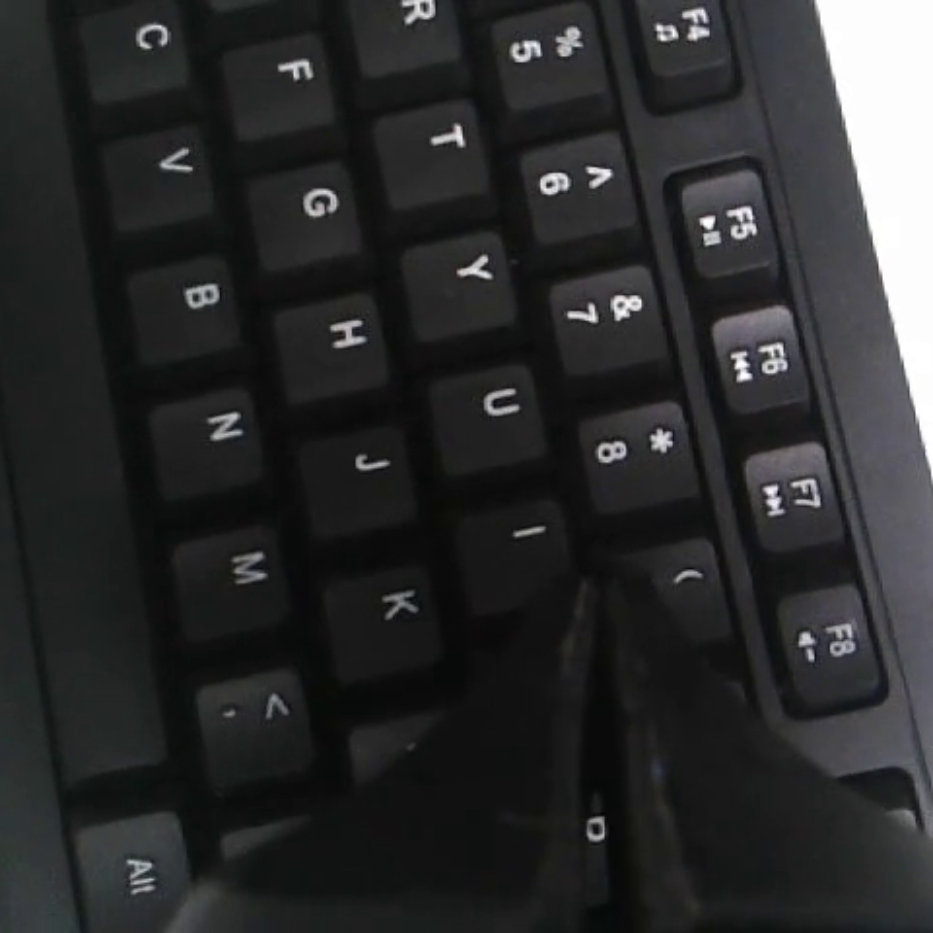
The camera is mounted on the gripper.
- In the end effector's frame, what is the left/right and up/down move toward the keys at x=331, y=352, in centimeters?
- Left: 3.6 cm; up: 3.7 cm
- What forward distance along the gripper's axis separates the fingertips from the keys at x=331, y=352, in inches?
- 1.0 in
